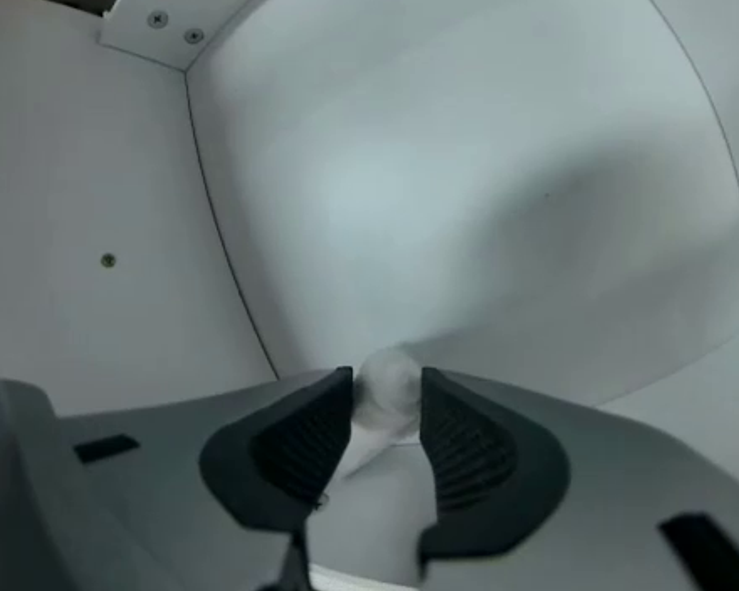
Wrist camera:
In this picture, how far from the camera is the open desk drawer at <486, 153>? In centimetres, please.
9.3 centimetres
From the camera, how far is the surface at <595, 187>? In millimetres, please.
79 millimetres
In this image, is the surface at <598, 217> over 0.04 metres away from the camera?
yes
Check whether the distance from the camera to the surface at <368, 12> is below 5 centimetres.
no
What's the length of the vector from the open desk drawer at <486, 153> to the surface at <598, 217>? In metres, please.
0.059 metres
